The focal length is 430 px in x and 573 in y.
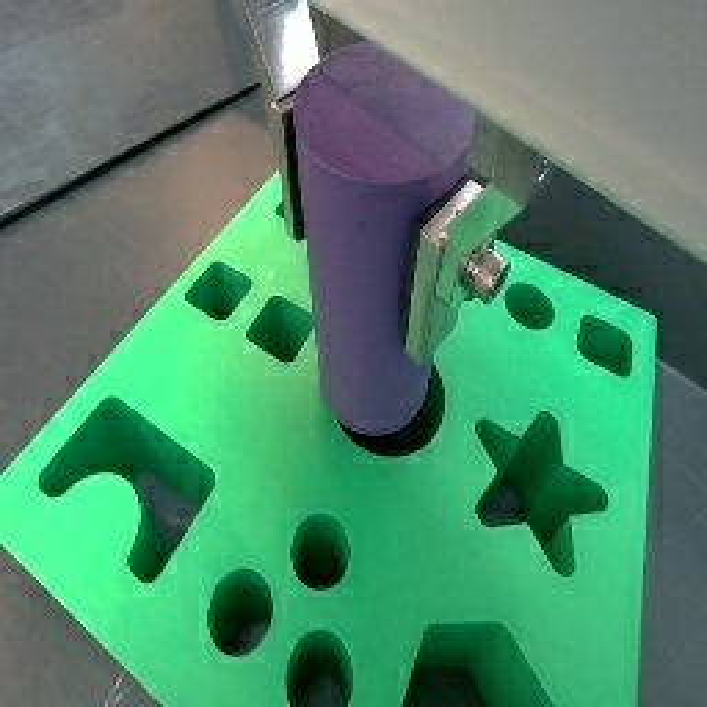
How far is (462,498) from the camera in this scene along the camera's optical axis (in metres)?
0.172

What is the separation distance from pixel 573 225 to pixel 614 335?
8.7 cm

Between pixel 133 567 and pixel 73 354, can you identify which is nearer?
pixel 133 567

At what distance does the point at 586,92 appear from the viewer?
6.3 cm

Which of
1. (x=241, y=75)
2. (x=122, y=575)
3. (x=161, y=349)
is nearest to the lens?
(x=122, y=575)

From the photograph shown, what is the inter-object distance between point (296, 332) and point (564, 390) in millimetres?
135

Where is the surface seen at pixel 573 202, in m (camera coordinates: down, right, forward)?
(-0.075, 0.152, 0.286)

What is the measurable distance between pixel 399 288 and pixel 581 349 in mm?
161

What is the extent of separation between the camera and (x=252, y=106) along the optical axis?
417mm

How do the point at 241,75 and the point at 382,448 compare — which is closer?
the point at 382,448

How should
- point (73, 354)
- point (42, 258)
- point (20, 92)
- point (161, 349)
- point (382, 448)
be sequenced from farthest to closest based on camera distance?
point (20, 92) > point (42, 258) > point (73, 354) > point (382, 448) > point (161, 349)

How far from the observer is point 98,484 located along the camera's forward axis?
167mm

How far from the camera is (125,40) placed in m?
0.366

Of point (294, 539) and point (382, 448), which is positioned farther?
point (382, 448)

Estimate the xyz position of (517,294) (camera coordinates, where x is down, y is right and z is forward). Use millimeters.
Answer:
(-25, 97, 242)

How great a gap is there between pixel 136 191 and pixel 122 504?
0.240m

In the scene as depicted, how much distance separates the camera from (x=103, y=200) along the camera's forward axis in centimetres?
33.4

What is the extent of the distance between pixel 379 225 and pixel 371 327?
32 millimetres

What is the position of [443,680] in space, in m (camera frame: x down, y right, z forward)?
(0.104, 0.041, 0.181)

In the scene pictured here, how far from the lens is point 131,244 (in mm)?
310

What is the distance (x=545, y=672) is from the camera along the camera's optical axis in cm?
14.2

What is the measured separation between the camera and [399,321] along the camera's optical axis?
0.465ft

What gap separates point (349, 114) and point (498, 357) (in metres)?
0.128
